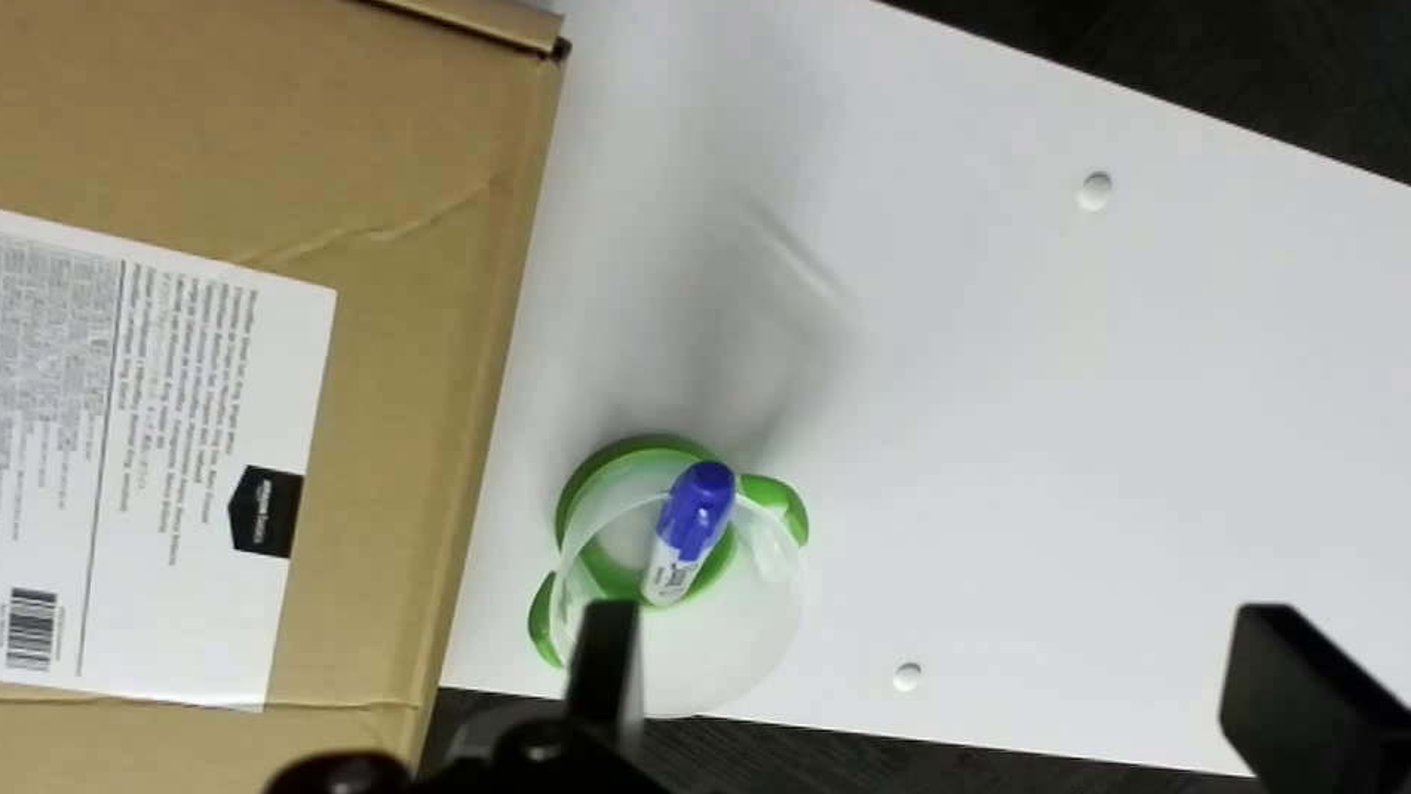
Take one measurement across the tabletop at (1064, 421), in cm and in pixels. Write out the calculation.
True span ≈ 30.4 cm
Edges: (1013, 750), (1117, 87)
Span in the image = √((1117 - 1013)² + (750 - 87)²) = 671 px
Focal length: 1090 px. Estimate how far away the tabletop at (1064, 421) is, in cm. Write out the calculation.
Depth = focal length × true span / span in the image = 1090 × 30.4 / 671 = 49.4 cm
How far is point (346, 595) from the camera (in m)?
0.334
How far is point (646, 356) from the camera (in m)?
0.413
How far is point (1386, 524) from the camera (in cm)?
53.1
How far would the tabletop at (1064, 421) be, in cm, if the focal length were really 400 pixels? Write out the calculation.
Depth = focal length × true span / span in the image = 400 × 30.4 / 671 = 18.1 cm
